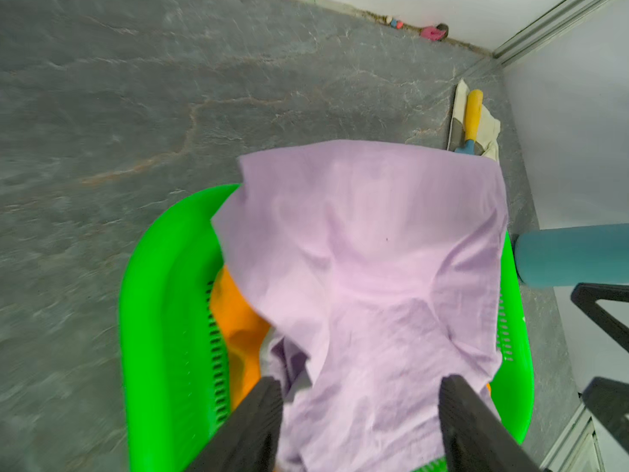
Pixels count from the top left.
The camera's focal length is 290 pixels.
Would the spot at column 336, row 186 be more than 43cm from the camera in this shot? No.
how far away is the spot at column 222, row 217 from the camera in this shot
Answer in cm. 16.3cm.
I'd like the distance from the camera to the spot at column 180, row 287. Answer in cm. 19.4cm.
Which is at less depth: the spot at column 148, row 467 or the spot at column 278, row 45? The spot at column 148, row 467.
please estimate depth for the spot at column 345, row 457
Answer in cm. 22.2cm.
Need depth of the spot at column 465, row 309 from the camera. Answer in cm. 27.7cm.
